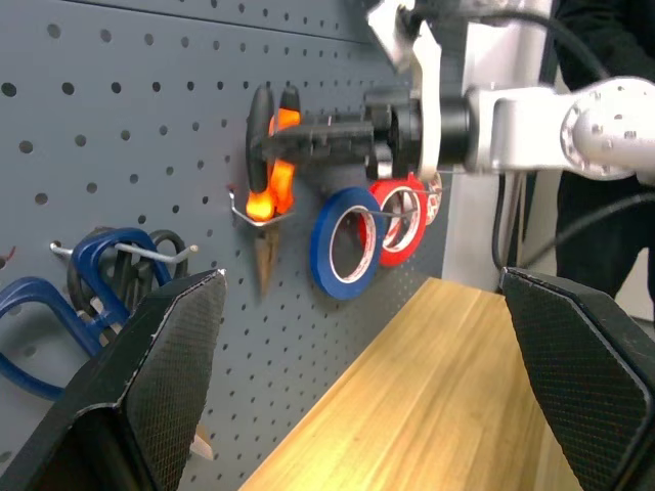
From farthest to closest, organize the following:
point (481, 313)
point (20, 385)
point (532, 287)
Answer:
point (481, 313), point (20, 385), point (532, 287)

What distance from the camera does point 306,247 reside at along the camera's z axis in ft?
1.26

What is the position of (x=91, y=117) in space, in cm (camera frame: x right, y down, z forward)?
(-12.0, -6.7, 20.4)

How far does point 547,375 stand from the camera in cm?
8.4

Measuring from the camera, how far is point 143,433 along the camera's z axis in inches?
2.46

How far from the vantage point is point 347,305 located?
0.48 m

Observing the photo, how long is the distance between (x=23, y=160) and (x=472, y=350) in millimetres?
531

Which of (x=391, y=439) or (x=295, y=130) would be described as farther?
(x=391, y=439)

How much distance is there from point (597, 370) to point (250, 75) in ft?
0.92

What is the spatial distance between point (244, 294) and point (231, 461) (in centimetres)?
15.8

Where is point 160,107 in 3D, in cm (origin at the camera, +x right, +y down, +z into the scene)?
(-9.8, -8.2, 23.5)

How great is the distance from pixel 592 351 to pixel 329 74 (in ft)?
1.12

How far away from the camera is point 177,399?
0.07 metres

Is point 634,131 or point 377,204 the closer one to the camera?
point 634,131

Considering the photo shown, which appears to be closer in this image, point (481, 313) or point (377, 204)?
point (377, 204)

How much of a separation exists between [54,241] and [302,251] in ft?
0.69

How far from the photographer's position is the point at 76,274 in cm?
19.6

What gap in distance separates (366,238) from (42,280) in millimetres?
322

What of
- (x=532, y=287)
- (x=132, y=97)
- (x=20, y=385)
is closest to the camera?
(x=532, y=287)

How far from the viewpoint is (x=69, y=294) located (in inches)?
8.01

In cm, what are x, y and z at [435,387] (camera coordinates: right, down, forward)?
(13.1, 16.8, 48.5)

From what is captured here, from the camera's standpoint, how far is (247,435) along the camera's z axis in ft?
1.21

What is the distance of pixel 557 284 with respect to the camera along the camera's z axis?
8.4 centimetres
